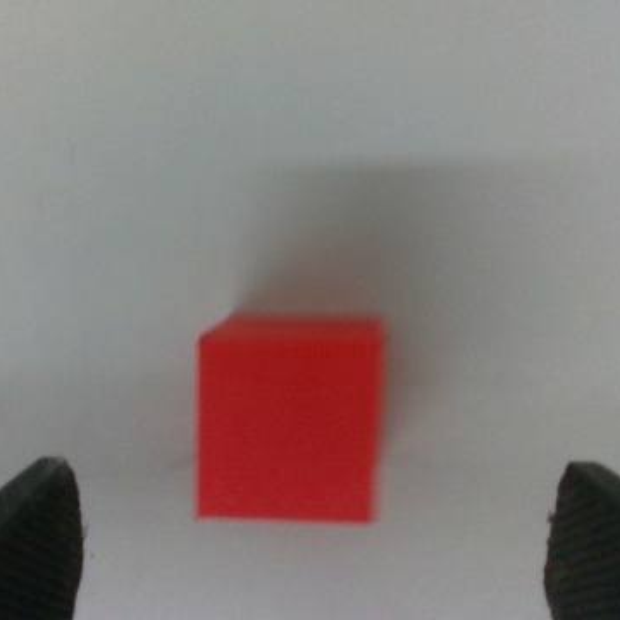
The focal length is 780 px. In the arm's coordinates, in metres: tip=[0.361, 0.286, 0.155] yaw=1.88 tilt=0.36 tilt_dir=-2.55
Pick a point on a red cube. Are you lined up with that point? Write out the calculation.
Red cube: at (291, 369)
Going straight down, the gripper lands at: (323, 448)
Gap right in the image: about -0.008 m
Gap up in the image: about 0.018 m
Image right, in the arm's axes = (cos(yaw), sin(yaw)) = (cos(1.88), sin(1.88)) = (-0.304, 0.953)
Image up, in the arm's axes = (-sin(yaw), cos(yaw)) = (-0.953, -0.304)
Move = gap right * image right + gap up * image up = -0.008 * (-0.304, 0.953) + 0.018 * (-0.953, -0.304) = (-0.015, -0.013) m
Goal = tip + move = (0.361, 0.286) + (-0.015, -0.013) = (0.346, 0.273) m
Length of the move = sqrt((-0.015)^2 + (-0.013)^2) = 0.01985 m
Lined up (within 0.02 m)? 0.01985 < 0.02, so yes
